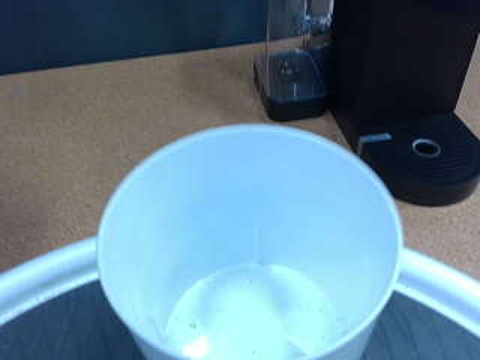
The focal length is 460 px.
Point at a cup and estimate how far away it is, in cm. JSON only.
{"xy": [251, 242], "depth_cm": 17.1}
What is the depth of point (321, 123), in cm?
56.4
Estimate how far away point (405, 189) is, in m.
0.453
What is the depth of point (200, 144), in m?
0.134
